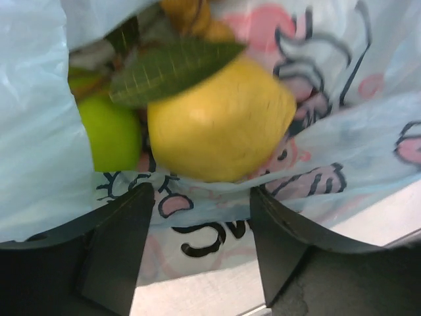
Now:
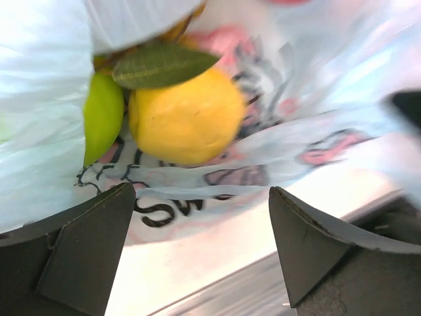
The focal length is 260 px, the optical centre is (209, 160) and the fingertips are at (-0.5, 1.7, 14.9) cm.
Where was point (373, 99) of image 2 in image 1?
out of view
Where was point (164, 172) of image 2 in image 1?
[208, 188]
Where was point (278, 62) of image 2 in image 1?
[348, 31]
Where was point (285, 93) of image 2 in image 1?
[360, 69]
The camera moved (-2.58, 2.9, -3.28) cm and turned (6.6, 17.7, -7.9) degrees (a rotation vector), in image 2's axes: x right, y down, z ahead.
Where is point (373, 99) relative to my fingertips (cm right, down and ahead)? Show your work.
Match in image 1: out of view, so can't triangulate
Estimated depth ≈ 19.5 cm
Right of the camera ≈ 12.5 cm
Down from the camera ≈ -4.7 cm
Offset = (right, down, depth) − fingertips = (12.5, -4.7, 19.5) − (-0.5, 1.7, 14.9) = (13.0, -6.4, 4.6) cm
Would the fingertips close on that exact spot? no
